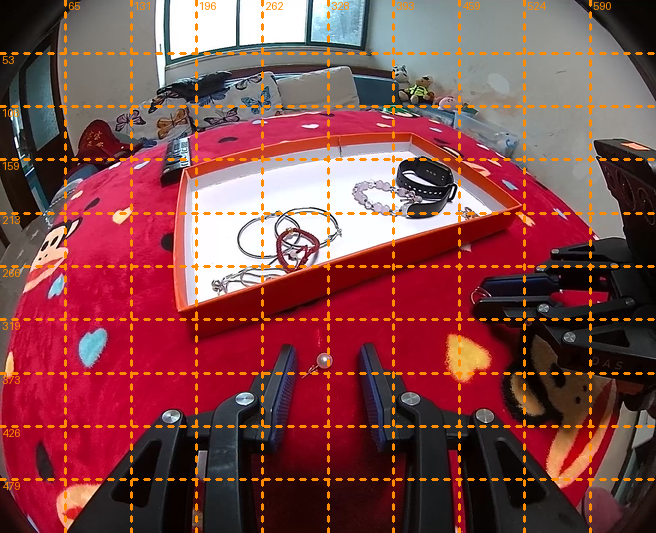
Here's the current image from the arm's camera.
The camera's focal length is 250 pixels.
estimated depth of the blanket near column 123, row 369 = 113 millimetres
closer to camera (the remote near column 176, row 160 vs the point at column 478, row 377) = the point at column 478, row 377
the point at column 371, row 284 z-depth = 162 millimetres
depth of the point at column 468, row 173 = 242 millimetres
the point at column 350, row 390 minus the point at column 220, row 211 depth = -93 millimetres
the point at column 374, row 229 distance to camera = 199 millimetres
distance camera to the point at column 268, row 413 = 78 millimetres
